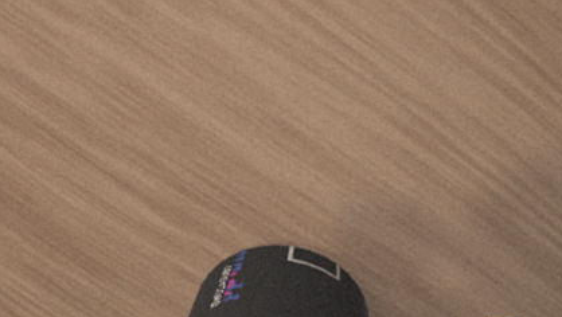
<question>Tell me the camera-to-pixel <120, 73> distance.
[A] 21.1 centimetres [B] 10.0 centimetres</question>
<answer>A</answer>
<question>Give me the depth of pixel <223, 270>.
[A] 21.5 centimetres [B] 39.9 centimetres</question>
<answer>A</answer>
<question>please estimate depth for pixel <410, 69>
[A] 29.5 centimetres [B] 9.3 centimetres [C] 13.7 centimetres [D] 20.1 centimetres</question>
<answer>D</answer>
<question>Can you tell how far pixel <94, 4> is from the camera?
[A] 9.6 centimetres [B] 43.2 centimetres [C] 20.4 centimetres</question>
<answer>C</answer>
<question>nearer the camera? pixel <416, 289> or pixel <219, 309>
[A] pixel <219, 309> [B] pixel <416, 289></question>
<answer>A</answer>
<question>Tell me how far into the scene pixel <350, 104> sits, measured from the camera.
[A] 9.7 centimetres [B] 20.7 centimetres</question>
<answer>B</answer>
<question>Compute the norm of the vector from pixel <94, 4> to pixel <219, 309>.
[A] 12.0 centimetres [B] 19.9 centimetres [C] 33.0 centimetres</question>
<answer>A</answer>
